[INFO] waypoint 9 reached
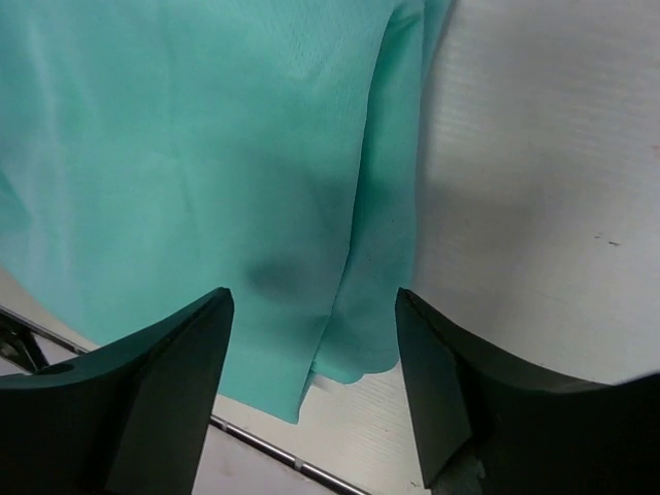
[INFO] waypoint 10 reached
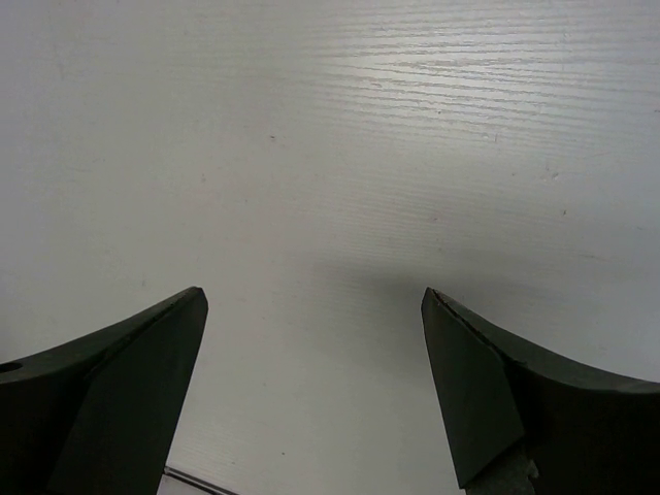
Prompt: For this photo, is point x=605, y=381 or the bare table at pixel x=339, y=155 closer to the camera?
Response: Point x=605, y=381.

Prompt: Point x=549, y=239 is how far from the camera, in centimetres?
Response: 24.8 cm.

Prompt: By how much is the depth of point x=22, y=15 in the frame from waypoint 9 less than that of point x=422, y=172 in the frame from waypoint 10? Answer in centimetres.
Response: 10.8 cm.

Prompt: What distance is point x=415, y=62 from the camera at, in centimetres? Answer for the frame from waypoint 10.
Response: 24.9 cm.

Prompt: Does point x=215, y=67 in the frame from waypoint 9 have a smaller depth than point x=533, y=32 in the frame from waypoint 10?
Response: Yep.

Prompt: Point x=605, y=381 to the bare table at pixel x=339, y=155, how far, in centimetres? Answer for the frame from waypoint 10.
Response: 23.3 cm.

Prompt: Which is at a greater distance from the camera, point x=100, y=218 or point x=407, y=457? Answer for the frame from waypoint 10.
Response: Point x=100, y=218.

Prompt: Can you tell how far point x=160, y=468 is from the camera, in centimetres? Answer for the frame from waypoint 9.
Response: 8.7 cm.

